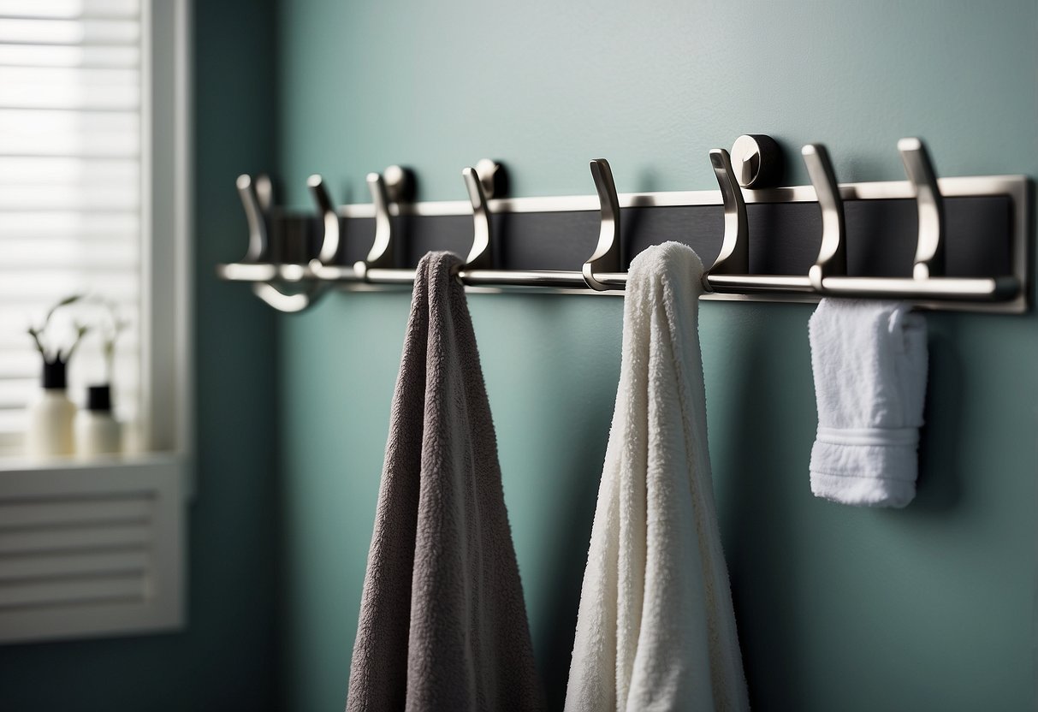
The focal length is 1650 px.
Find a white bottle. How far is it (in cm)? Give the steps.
Position in the image: (51, 416)
Opposite edges: (47, 457), (57, 361)
Size in pixels = √((57 - 47)² + (457 - 361)²) = 97 px
True size ≈ 14.2 cm
Depth = focal length × true size / size in pixels = 1650 × 14.2 / 97 = 241.5 cm
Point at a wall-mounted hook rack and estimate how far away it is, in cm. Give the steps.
Position in the image: (724, 228)
Opposite edges: (219, 272), (1029, 234)
Size in pixels = √((1029 - 219)² + (272 - 234)²) = 811 px
True size ≈ 78.2 cm
Depth = focal length × true size / size in pixels = 1650 × 78.2 / 811 = 159.1 cm
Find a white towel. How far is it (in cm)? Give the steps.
Position in the image: (867, 400)
Opposite edges: (867, 505), (868, 301)
Size in pixels = √((868 - 867)² + (505 - 301)²) = 204 px
True size ≈ 17.9 cm
Depth = focal length × true size / size in pixels = 1650 × 17.9 / 204 = 144.8 cm
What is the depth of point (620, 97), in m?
1.784
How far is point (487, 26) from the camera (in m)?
1.999
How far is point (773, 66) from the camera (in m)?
1.603
